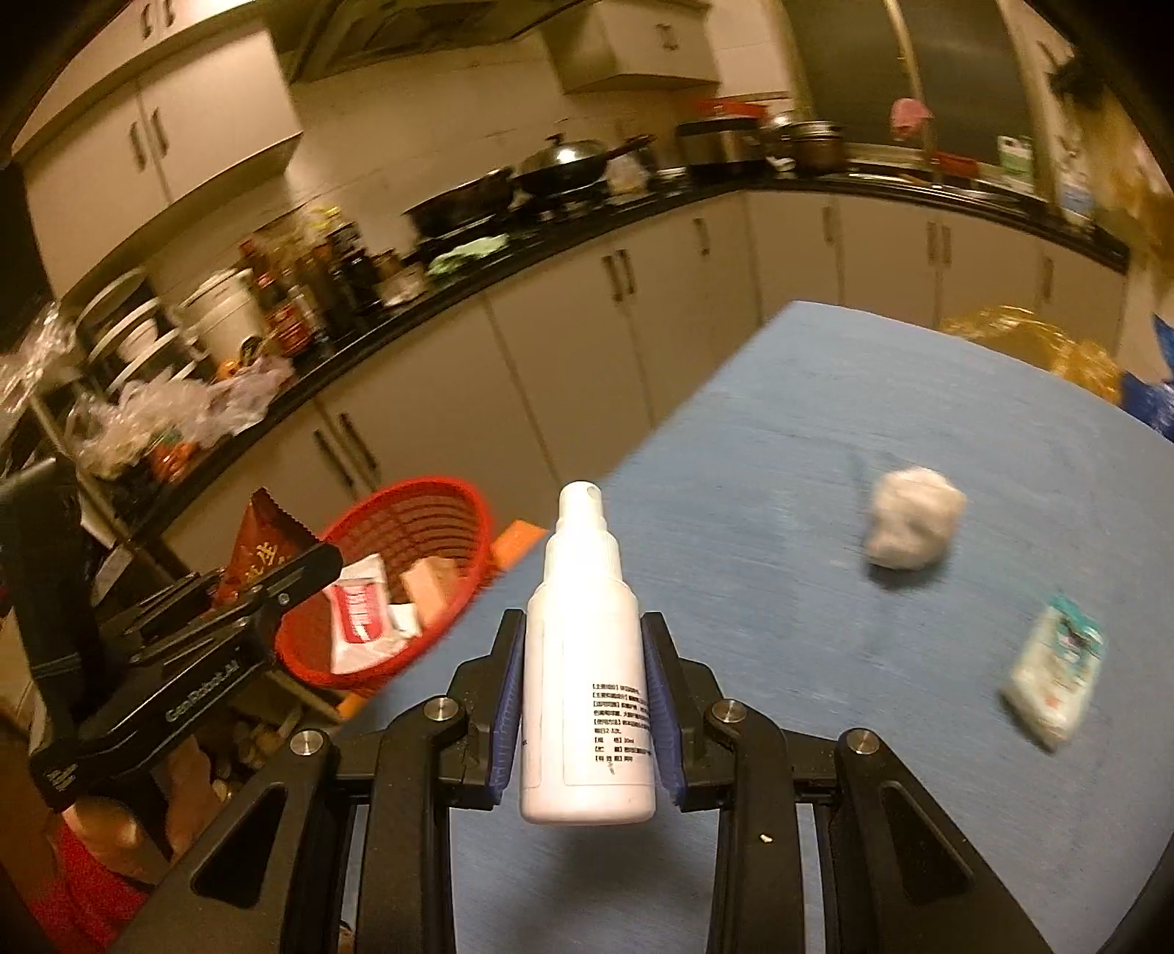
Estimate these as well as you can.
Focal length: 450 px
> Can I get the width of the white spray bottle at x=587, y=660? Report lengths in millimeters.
~27 millimeters
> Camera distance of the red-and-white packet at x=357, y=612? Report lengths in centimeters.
~33.6 centimeters
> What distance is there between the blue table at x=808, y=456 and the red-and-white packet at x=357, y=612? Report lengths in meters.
~0.370 meters
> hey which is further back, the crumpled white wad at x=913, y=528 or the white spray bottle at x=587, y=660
The crumpled white wad
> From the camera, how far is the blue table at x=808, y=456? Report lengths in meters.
~0.285 meters
